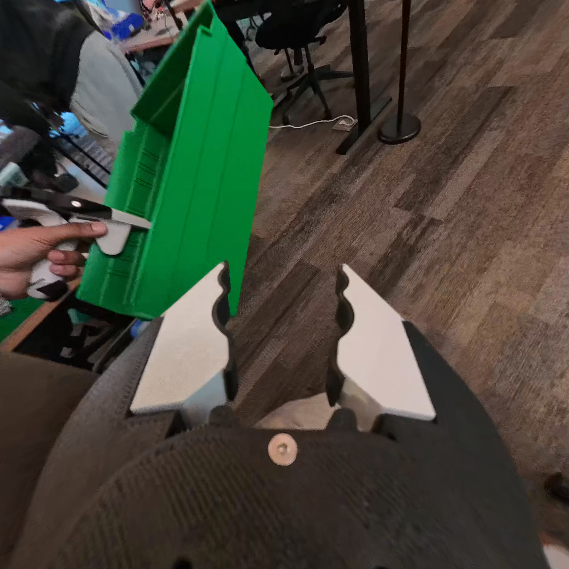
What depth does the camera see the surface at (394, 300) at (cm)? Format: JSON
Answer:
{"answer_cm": 106.1}
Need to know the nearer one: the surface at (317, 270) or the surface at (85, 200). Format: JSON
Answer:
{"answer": "surface at (85, 200)"}
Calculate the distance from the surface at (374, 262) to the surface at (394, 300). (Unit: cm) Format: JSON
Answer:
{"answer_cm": 22.1}
